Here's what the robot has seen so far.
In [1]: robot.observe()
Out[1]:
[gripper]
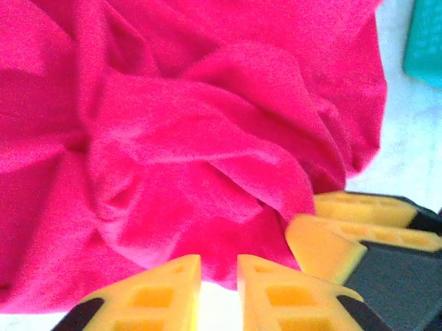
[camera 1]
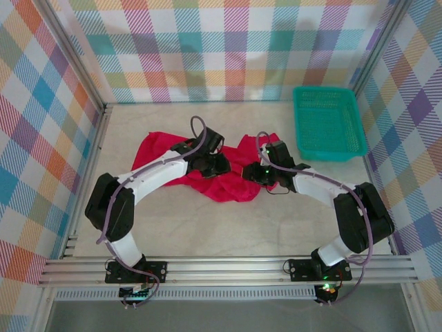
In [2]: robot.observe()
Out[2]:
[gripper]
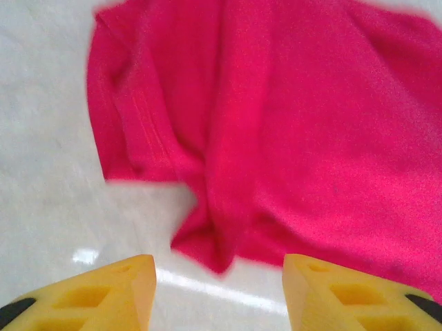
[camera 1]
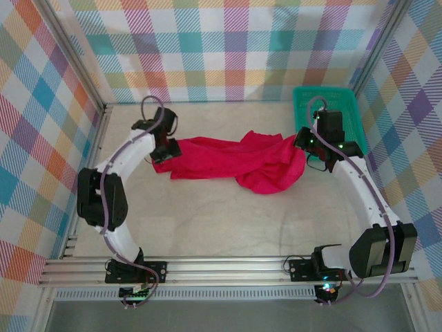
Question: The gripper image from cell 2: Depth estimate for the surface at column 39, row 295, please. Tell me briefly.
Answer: About 64 millimeters from the camera.

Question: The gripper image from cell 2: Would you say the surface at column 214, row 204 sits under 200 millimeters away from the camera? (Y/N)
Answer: Y.

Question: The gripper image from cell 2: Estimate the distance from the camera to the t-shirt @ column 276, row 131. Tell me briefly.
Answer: Maybe 172 millimeters.

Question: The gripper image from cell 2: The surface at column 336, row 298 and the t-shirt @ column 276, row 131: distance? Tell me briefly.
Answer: approx 122 millimeters

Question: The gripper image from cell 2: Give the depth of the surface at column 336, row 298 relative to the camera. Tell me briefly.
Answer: Maybe 62 millimeters.

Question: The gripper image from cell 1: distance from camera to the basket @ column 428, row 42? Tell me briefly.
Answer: I'd estimate 287 millimeters.

